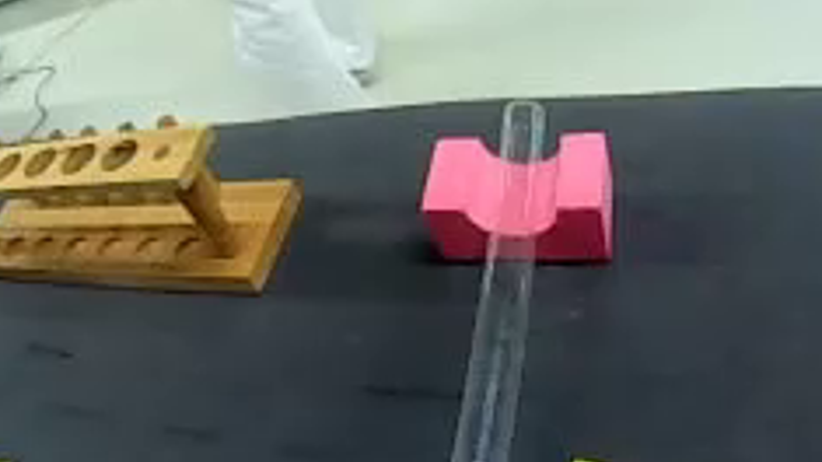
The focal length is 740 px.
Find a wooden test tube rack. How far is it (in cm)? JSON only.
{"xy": [131, 187], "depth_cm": 33.6}
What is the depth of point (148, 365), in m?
0.364
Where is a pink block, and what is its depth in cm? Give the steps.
Location: (473, 204)
Endpoints: (424, 197), (610, 197)
Size in pixels = 610 − 424 = 186 px
True size ≈ 8.0 cm
Distance = focal length × true size / size in pixels = 740 × 8.0 / 186 = 31.8 cm
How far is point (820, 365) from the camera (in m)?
0.231
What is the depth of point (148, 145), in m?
0.345
